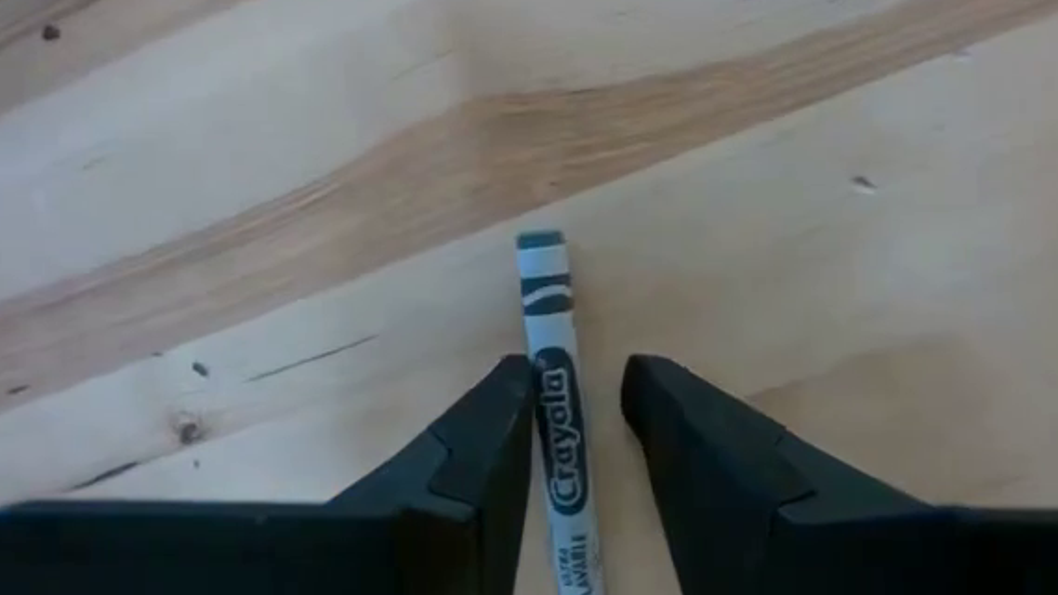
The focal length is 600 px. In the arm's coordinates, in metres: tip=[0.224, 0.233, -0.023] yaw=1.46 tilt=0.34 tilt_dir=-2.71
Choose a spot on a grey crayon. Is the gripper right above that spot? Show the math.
Grey crayon: pixel (555, 389)
Spot straight below the gripper: (595, 387)
Gap right in the picture ≈ -0.005 m
Gap up in the picture ≈ 0.003 m
Picture right, in the arm's axes = (cos(yaw), sin(yaw)) = (cos(1.46), sin(1.46)) = (0.111, 0.994)
Picture up, in the arm's axes = (-sin(yaw), cos(yaw)) = (-0.994, 0.111)
Move = gap right × picture right + gap up × picture up = -0.005 × (0.111, 0.994) + 0.003 × (-0.994, 0.111) = (-0.004, -0.005) m
Target = tip + move = (0.224, 0.233) + (-0.004, -0.005) = (0.220, 0.228) m
Distance to move = √((-0.004)² + (-0.005)²) = 0.006 m
Lined up (within 0.02 m)? 0.006 < 0.02, so yes
